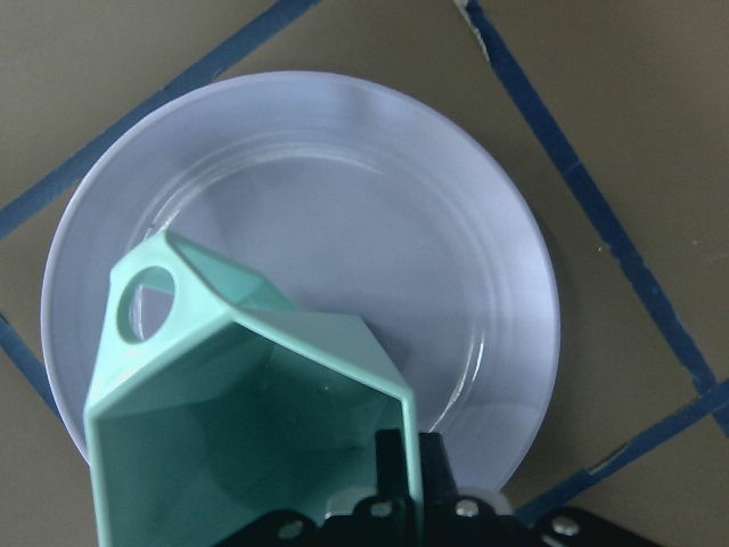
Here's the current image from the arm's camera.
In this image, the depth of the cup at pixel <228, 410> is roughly 0.216 meters.
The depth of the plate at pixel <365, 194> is 0.224 meters.
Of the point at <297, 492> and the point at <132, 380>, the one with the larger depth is the point at <297, 492>.
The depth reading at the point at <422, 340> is 0.234 meters.
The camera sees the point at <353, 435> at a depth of 0.236 meters.
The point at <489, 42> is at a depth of 0.217 meters.
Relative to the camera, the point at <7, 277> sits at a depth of 0.233 meters.
